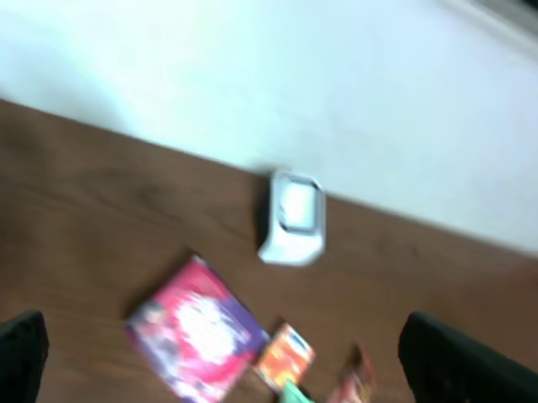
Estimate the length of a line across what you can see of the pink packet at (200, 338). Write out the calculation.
Real span ≈ 13.3 cm
Opposite edges: (156, 293), (238, 378)
Span in the image = √((238 - 156)² + (378 - 293)²) = 118 px
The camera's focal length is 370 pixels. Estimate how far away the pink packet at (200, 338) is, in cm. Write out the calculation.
Depth = focal length · real span / span in the image = 370 · 13.3 / 118 = 41.7 cm
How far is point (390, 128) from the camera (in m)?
0.55
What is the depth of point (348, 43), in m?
0.43
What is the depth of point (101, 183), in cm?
52.1
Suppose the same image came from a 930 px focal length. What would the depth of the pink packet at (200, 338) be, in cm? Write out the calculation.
Depth = focal length · real span / span in the image = 930 · 13.3 / 118 = 104.8 cm
